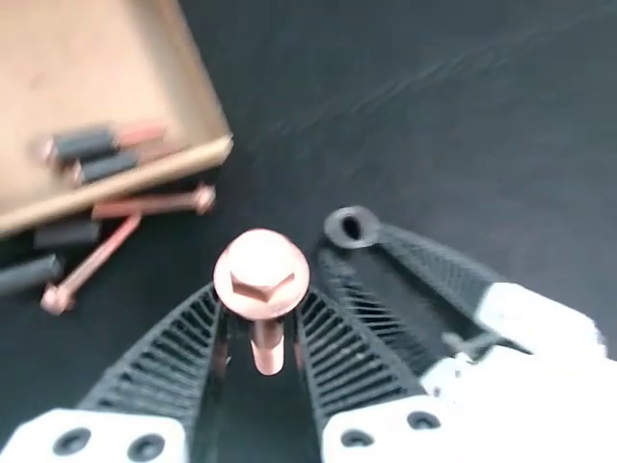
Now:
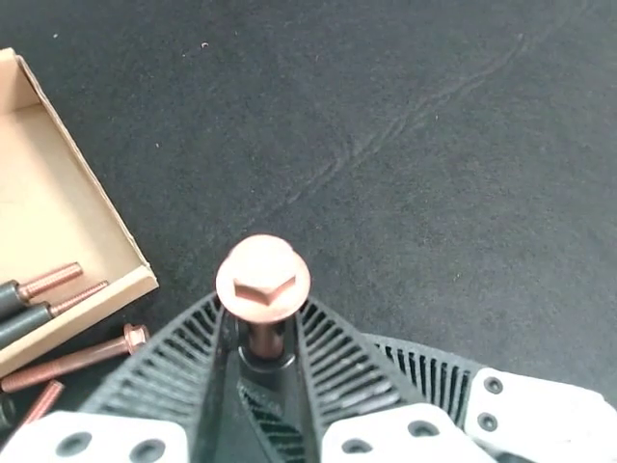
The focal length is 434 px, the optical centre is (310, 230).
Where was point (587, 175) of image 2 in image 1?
out of view
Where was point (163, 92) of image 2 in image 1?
out of view
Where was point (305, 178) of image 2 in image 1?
[370, 91]
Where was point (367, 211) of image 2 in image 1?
[416, 135]
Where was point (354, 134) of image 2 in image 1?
[423, 60]
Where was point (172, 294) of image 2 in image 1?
[238, 165]
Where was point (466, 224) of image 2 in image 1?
[496, 167]
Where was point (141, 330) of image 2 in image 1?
[210, 192]
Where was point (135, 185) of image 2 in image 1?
[222, 60]
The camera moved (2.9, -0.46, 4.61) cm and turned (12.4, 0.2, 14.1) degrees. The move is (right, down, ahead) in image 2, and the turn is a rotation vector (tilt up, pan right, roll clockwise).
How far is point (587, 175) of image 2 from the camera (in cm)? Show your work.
In image 1: out of view, so can't triangulate
Depth by eye ≈ 31.4 cm
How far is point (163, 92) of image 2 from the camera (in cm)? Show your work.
In image 1: out of view, so can't triangulate
Depth by eye ≈ 30.2 cm
